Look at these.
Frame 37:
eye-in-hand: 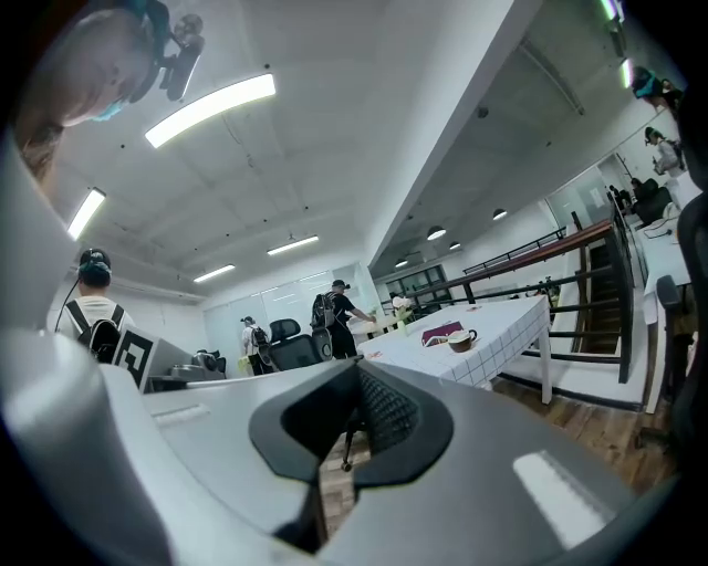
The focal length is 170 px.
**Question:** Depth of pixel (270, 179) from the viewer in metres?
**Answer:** 2.66 m

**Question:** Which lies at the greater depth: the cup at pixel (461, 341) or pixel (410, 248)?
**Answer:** pixel (410, 248)

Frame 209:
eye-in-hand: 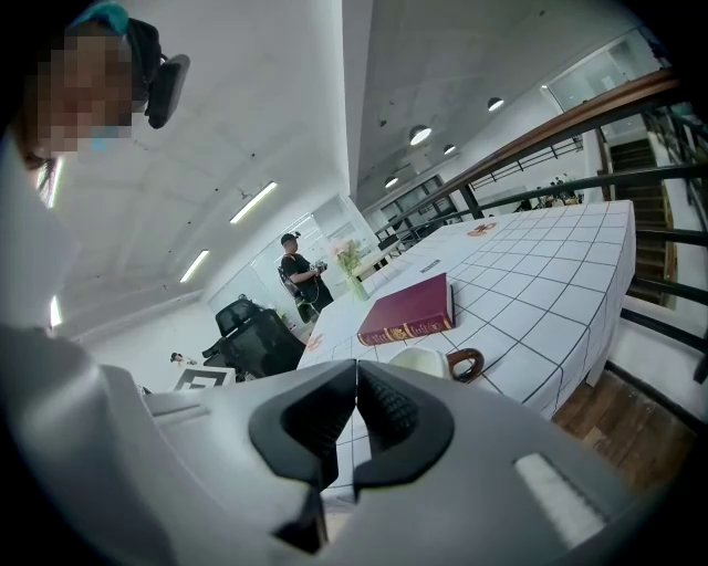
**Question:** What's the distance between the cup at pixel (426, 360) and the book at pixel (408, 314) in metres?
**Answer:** 0.15 m

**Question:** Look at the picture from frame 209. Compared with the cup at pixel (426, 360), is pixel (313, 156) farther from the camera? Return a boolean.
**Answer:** true

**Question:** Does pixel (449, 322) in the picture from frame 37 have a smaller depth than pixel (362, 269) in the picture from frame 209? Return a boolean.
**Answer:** true

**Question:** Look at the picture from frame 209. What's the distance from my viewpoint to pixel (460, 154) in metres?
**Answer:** 4.68 m

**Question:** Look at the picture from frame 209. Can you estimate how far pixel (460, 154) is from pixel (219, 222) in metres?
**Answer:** 8.06 m

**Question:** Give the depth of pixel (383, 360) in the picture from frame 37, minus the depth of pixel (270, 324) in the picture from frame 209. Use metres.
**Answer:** -0.38 m

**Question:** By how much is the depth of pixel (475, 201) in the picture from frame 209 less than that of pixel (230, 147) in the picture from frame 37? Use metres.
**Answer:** 0.93 m

